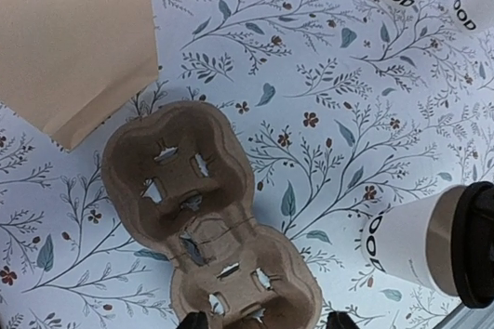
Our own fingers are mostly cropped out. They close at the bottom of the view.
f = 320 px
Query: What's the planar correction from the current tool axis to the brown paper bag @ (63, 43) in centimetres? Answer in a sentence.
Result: Move 11.3 cm to the left and 8.8 cm up to align with the brown paper bag.
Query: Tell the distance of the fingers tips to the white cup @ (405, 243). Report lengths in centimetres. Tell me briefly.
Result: Approximately 16.7 cm.
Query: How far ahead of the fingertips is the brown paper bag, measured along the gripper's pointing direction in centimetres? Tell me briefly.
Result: 9.3 cm ahead.
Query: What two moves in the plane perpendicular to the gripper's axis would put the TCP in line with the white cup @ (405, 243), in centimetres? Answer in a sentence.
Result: Move the gripper 10.5 cm to the right and 6.2 cm down.
